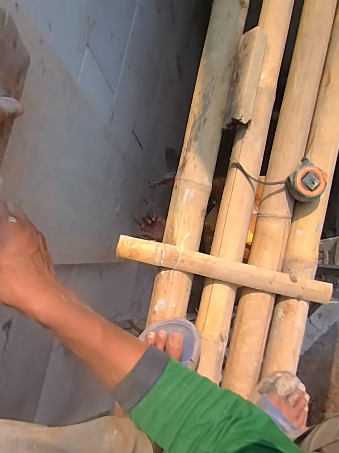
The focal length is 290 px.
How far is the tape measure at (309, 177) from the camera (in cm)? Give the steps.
Edge pixels: (321, 168), (293, 199)
Actual size ~ 8.1 cm
Size in the image = sqrt((321 - 293)**2 + (199 - 168)**2) = 42 px
Depth = focal length * actual size / size in the image = 290 * 8.1 / 42 = 55.9 cm
